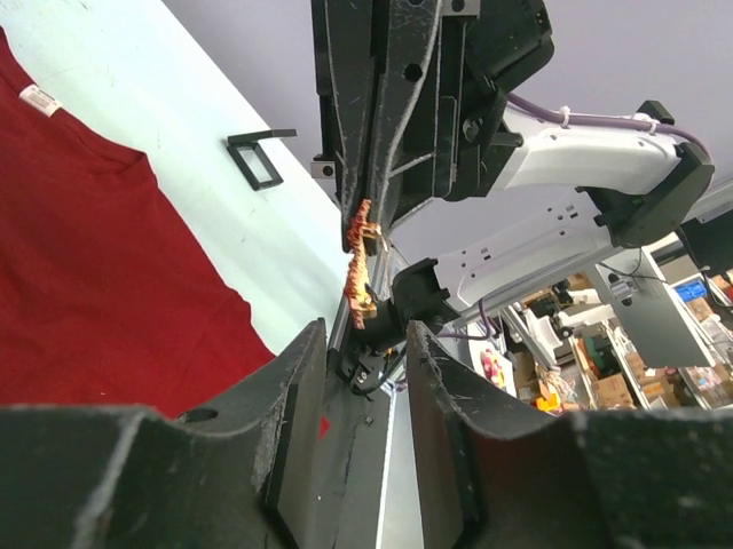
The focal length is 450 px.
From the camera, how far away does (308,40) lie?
2.308 feet

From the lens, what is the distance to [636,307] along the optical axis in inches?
42.76

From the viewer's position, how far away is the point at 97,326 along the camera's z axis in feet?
1.088

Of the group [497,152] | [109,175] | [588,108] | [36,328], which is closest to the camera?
[36,328]

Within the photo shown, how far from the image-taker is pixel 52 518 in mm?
30

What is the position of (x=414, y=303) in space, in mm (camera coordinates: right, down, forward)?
(55, 32, 563)

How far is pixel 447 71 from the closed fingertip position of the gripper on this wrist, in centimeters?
14.8

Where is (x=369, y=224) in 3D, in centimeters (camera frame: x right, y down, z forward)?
(0.0, -2.1, 17.7)

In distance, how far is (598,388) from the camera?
168.34 inches

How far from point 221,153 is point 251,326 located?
0.256 m

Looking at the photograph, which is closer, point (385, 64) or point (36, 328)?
point (385, 64)

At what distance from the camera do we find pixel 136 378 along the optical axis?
0.336m

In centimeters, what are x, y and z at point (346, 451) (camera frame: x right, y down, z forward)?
(-2.7, 19.3, 49.7)

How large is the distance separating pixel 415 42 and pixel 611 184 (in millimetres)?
312

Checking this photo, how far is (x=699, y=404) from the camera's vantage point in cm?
396.8

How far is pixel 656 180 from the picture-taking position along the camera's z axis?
0.418 meters

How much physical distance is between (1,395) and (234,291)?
220 millimetres

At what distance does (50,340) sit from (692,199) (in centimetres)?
56.2

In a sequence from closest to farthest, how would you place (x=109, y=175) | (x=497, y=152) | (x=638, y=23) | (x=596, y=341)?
(x=497, y=152)
(x=109, y=175)
(x=638, y=23)
(x=596, y=341)

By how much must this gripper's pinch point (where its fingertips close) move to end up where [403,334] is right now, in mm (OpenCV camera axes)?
(46, 57, 446)

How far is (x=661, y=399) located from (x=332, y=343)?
4.590 meters

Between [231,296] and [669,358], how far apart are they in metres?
1.089

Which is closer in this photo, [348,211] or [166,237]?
[348,211]

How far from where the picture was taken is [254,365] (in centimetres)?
44.7

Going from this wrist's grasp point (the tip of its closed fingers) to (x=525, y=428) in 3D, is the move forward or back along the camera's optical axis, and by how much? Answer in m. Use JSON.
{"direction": "back", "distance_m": 0.085}

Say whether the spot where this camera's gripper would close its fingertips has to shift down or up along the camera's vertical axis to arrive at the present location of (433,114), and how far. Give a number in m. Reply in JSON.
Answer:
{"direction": "up", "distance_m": 0.099}
